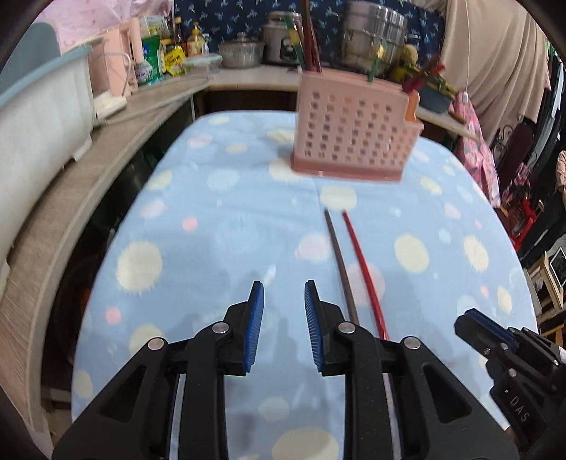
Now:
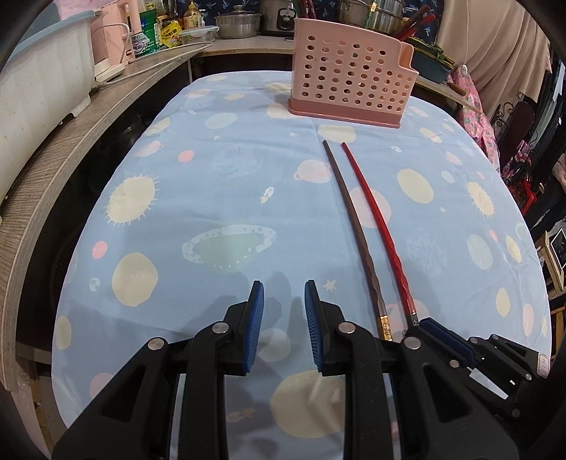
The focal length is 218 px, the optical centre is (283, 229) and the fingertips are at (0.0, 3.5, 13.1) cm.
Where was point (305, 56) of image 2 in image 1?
[308, 113]
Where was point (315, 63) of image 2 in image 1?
[319, 121]
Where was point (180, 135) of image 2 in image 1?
[183, 195]
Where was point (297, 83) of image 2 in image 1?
[300, 141]
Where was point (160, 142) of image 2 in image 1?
[163, 202]
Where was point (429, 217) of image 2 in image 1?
[422, 285]
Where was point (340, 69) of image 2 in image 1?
[344, 128]
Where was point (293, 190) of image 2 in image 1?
[293, 270]
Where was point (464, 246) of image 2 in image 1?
[453, 308]
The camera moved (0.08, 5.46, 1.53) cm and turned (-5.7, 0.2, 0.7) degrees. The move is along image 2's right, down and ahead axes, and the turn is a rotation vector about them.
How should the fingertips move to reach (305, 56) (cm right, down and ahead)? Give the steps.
Same point in image 1: (308, 113)
Lens distortion: too large to triangulate
Estimated depth: about 21.2 cm
Right of the camera: about 2.7 cm
Down from the camera: about -22.1 cm
Offset = (right, down, depth) - fingertips = (2.7, -22.1, 21.2) - (0.0, 3.5, 13.1) = (2.7, -25.6, 8.1) cm
Is that point where the fingertips would close? no
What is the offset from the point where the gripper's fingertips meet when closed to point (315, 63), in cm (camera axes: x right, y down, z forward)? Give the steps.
Same point in image 1: (319, 121)
Lens distortion: too large to triangulate
Estimated depth: about 21.8 cm
Right of the camera: about 4.0 cm
Down from the camera: about -21.4 cm
Offset = (right, down, depth) - fingertips = (4.0, -21.4, 21.8) - (0.0, 3.5, 13.1) = (4.0, -24.9, 8.7) cm
Is that point where the fingertips would close? no
